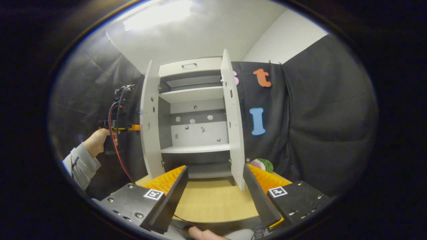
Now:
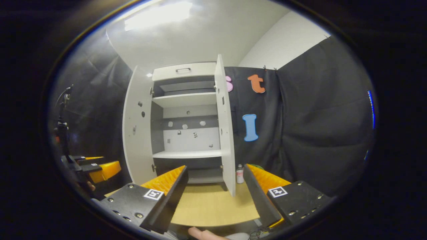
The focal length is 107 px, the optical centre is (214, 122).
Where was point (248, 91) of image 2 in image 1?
[254, 85]
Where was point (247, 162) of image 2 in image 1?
[255, 156]
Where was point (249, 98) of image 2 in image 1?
[256, 92]
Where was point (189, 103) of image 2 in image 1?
[196, 97]
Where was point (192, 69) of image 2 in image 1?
[198, 64]
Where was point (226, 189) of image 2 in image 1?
[234, 184]
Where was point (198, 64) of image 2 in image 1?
[204, 59]
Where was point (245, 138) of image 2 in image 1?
[253, 132]
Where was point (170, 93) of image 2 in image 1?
[176, 88]
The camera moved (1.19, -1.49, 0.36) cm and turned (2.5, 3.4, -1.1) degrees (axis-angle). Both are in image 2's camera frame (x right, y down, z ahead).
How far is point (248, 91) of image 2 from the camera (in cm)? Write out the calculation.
Match in image 1: (254, 85)
Lens distortion: too large to triangulate
Depth by eye ≈ 109.5 cm
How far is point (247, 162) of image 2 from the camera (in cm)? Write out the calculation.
Match in image 1: (255, 156)
Lens distortion: too large to triangulate
Depth by eye ≈ 102.5 cm
